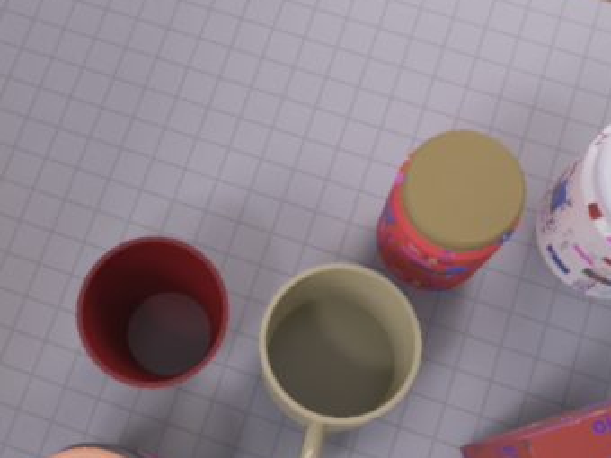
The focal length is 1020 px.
Can you estimate how far the mug at (x=336, y=352) is from point (x=263, y=54)? [millimeters] Answer in JSON.
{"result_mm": 201}

What depth does the camera see point (x=592, y=176) at? [millimeters] Answer in JSON.
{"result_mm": 545}

Camera distance of the mug at (x=336, y=352)? [millimeters] Answer in JSON.
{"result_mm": 622}

